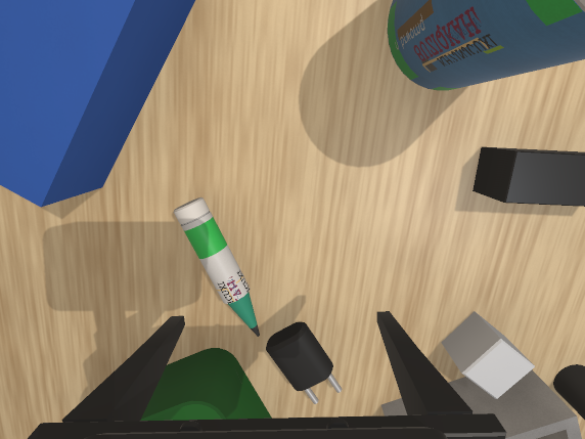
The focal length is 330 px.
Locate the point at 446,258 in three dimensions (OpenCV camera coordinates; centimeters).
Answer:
(10.2, 2.6, 21.2)

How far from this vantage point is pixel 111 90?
0.495 ft

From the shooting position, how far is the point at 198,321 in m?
0.227

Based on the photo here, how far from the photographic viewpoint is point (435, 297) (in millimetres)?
220

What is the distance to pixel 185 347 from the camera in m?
0.233

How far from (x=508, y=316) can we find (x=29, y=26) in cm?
30.8

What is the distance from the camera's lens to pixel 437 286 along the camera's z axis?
218 mm

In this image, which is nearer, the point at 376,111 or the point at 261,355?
the point at 376,111

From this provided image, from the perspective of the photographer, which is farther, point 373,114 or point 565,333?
point 565,333

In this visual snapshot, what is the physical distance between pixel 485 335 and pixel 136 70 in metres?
0.249

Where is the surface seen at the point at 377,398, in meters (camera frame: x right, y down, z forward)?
(0.064, 0.134, 0.244)

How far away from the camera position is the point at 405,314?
22.4 centimetres

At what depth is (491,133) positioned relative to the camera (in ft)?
0.622

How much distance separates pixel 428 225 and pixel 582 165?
0.268 feet

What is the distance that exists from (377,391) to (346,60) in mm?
228

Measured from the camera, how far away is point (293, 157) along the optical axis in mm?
195

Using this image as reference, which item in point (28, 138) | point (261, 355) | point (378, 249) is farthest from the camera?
point (261, 355)
